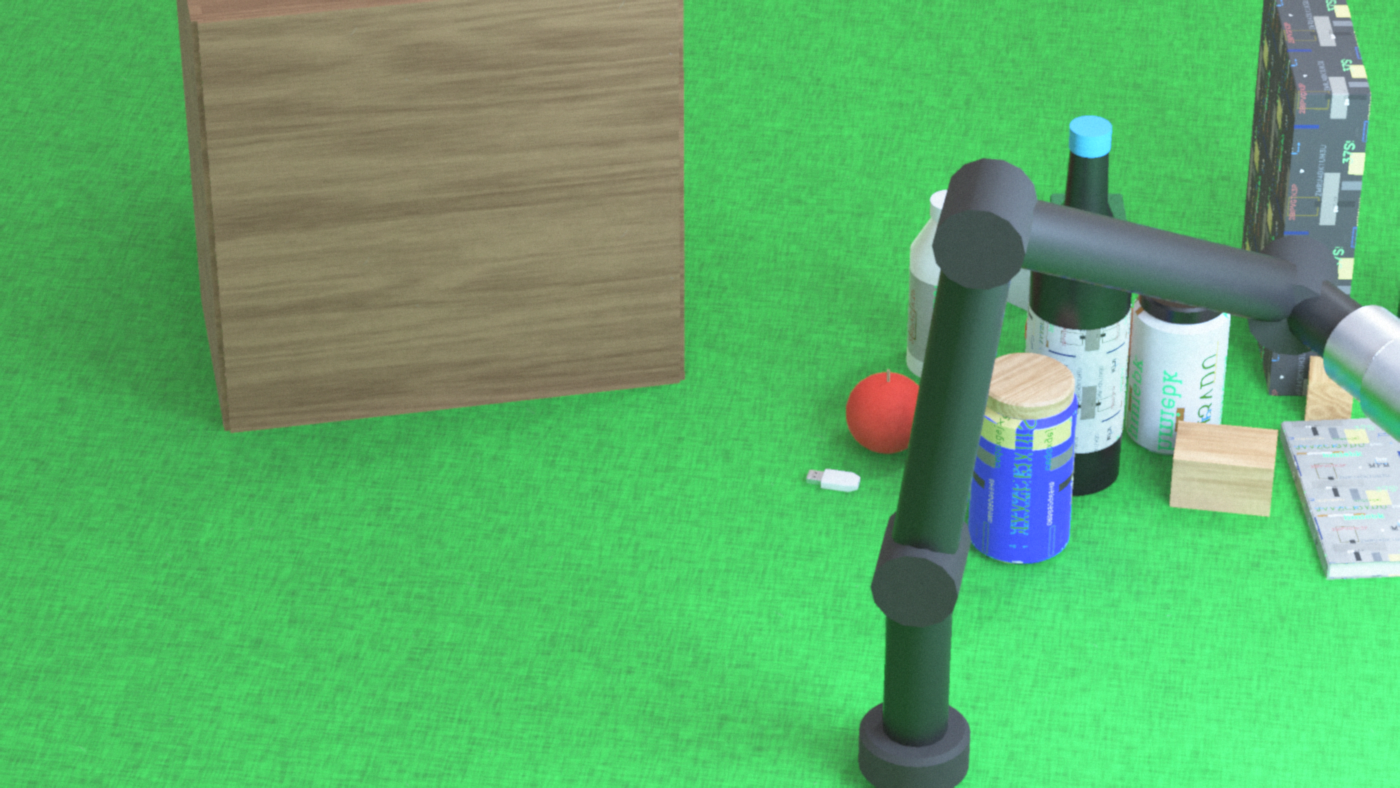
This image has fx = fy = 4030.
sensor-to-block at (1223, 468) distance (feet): 9.9
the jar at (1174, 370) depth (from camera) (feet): 10.0
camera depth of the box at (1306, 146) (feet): 9.9
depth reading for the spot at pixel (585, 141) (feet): 9.9
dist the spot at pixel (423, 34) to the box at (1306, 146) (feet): 2.2
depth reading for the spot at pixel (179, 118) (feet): 11.5
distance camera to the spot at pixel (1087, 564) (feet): 9.8
